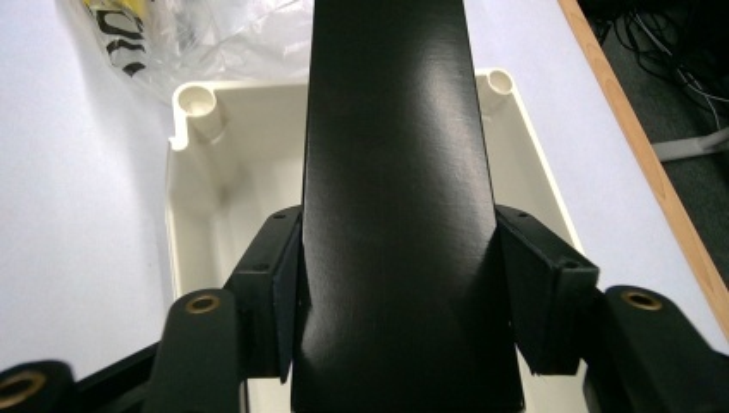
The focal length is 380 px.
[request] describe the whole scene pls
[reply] A black gripper has its two jaws on either side of a glossy black box, above an off-white plastic bin on a white tabletop. A clear plastic bag with some yellow and black on it lies behind the bin. Past the table's wood-coloured edge on the right, there are cables on a dark floor.
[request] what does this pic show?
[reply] A robot-style gripper with a long black box between its jaws, over an off-white plastic bin on a table.
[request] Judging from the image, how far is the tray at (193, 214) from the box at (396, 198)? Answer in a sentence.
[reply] The box at (396, 198) lies at a distance from the tray at (193, 214) of about 17.0 centimetres.
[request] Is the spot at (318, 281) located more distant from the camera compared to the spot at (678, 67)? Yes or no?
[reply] No
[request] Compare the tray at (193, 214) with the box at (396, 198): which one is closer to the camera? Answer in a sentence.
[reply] Comparing how far the tray at (193, 214) and the box at (396, 198) are from the camera, the nearer is the box.
